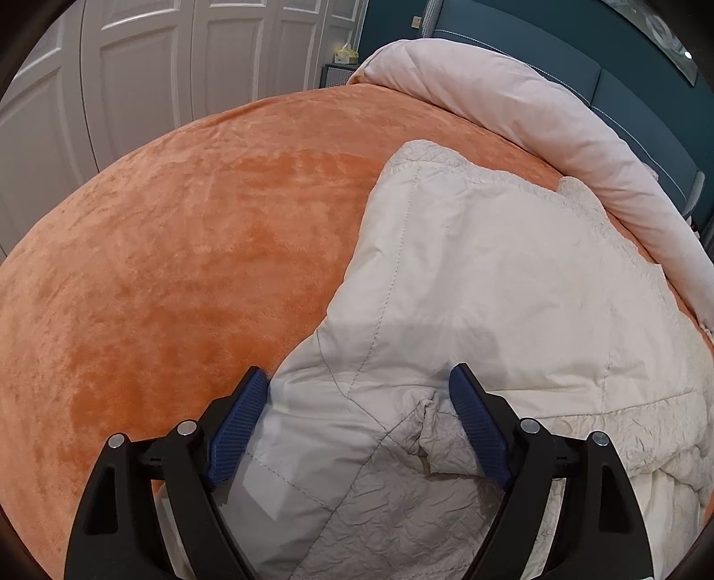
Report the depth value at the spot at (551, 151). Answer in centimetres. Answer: 46.4
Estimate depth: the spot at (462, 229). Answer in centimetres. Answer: 12.0
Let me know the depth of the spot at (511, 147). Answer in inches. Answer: 18.8
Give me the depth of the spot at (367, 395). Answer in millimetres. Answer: 97
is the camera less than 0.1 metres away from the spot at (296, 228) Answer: nope
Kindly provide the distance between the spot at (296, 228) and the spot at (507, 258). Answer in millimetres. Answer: 120
